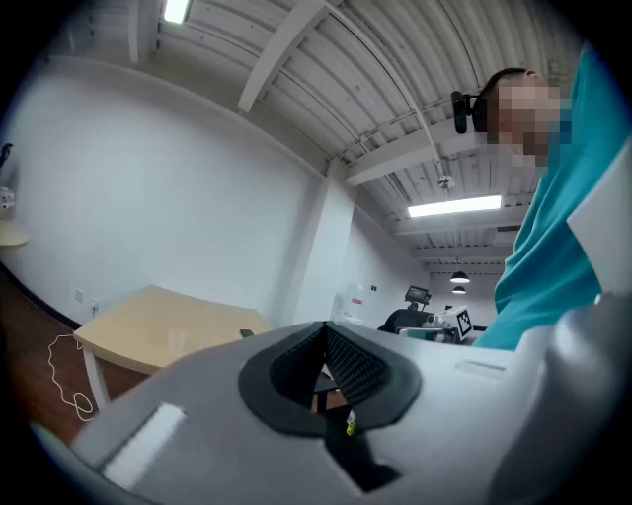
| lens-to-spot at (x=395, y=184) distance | 6.8 ft |
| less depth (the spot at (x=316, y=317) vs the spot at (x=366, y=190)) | the spot at (x=316, y=317) |
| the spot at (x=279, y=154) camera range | 5.1 ft |
